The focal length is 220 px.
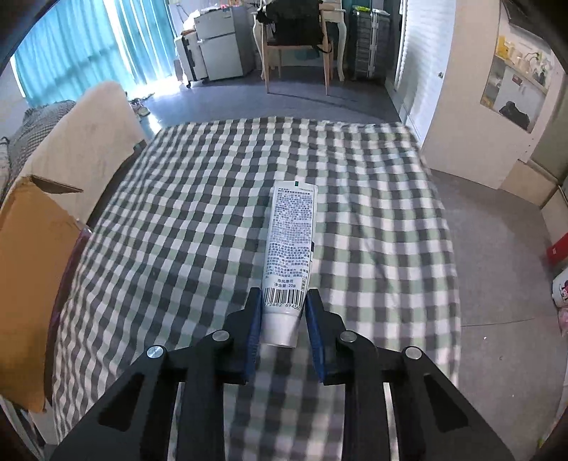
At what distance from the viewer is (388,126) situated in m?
0.203

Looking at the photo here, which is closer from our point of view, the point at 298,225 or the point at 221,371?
the point at 221,371

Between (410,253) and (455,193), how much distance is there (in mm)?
1007

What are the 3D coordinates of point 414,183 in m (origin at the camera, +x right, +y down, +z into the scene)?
(0.118, -0.049, 0.168)

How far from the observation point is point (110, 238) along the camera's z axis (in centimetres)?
17.7

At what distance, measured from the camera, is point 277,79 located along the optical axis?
5.085 ft

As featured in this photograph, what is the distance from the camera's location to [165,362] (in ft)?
0.194

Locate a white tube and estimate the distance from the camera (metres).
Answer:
(290,244), 0.129 metres

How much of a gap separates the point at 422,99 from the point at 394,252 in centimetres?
111.3

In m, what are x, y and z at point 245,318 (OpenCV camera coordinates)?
(-0.017, 0.035, 0.090)

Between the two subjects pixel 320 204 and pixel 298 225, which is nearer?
pixel 298 225

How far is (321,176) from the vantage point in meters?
0.190

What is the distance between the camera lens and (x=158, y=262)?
16.0 cm

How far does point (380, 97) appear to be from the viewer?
1306mm

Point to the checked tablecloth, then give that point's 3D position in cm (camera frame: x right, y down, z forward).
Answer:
(177, 231), at (-9.2, -0.6, 17.5)

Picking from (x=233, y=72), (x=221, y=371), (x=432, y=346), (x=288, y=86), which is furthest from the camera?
(x=233, y=72)

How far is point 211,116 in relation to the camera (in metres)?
1.319

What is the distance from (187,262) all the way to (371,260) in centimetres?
13.7

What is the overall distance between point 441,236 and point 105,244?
31.3 cm
